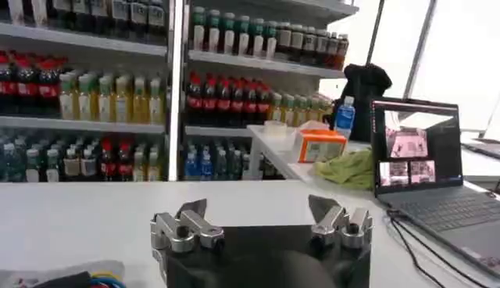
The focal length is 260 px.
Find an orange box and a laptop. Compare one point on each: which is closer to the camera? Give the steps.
Orange box: at (318, 144), depth ≈ 80.0 cm
Laptop: at (419, 187), depth ≈ 67.1 cm
Depths: 67.1 < 80.0
Answer: laptop
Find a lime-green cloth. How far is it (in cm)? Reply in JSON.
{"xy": [348, 170], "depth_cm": 68.2}
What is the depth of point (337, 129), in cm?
95.5
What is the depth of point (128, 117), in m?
1.204
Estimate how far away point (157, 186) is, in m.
0.537
